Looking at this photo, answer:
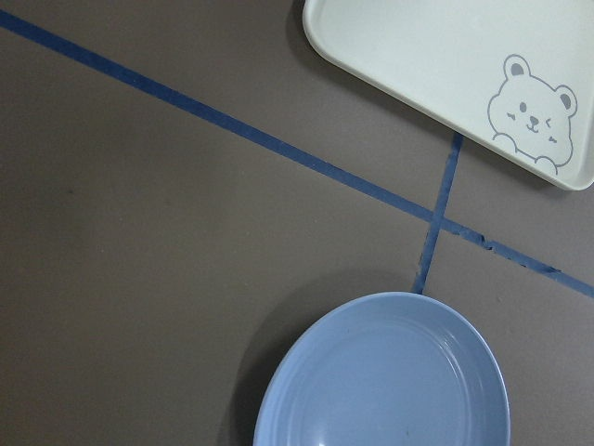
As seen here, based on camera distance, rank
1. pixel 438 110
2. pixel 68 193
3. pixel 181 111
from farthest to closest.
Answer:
pixel 438 110 > pixel 181 111 > pixel 68 193

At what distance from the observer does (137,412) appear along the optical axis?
26.5cm

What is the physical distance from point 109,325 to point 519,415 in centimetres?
33.1

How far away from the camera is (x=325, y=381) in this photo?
29.9 cm

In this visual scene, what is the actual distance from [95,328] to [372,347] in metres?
0.19

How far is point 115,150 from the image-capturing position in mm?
274

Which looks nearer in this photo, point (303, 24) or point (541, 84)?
point (303, 24)

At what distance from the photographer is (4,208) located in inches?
9.88

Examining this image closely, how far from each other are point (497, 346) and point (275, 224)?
21.7 cm

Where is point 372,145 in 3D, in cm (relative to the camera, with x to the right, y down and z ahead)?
(5.9, -6.2, 33.6)

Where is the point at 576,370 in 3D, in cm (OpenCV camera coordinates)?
(25.2, 13.0, 38.7)

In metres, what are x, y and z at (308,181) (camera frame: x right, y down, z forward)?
(0.008, -0.032, 0.316)

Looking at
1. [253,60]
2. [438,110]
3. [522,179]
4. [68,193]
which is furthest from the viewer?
[522,179]

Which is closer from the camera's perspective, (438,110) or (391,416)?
(391,416)

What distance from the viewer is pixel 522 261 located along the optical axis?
0.38 m

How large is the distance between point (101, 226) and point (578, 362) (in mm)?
414

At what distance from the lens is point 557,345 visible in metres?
0.38

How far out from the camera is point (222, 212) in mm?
293

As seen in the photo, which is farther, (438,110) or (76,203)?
(438,110)

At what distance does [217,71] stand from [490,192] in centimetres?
24.6

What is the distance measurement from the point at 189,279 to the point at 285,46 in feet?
0.59

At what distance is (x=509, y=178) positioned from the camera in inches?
14.93

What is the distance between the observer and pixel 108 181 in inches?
10.68
